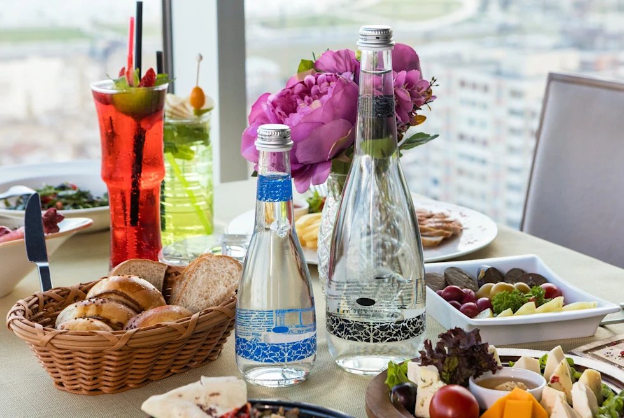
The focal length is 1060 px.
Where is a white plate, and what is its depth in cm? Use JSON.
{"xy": [439, 253], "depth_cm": 117.0}
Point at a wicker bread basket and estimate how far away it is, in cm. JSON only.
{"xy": [117, 348], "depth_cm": 82.1}
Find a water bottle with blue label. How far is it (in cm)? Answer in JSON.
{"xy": [275, 279], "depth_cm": 84.8}
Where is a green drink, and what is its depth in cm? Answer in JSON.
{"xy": [186, 174], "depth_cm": 120.6}
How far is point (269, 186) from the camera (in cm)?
83.7
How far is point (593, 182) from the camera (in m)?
1.513
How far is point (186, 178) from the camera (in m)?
1.207
